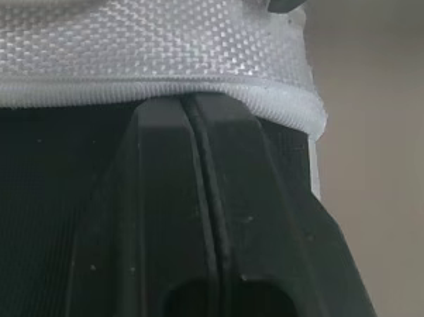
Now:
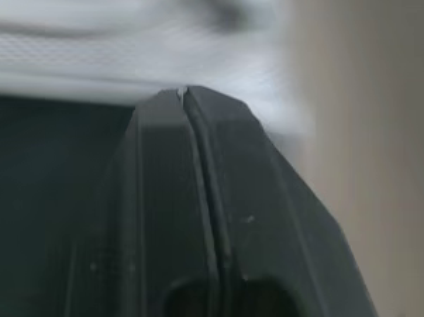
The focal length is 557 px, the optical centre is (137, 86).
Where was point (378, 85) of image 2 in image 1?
out of view
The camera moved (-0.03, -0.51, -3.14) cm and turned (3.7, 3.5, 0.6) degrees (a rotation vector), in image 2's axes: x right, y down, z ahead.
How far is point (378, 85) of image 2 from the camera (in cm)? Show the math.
In image 1: out of view, so can't triangulate
Depth by eye ≈ 16.8 cm
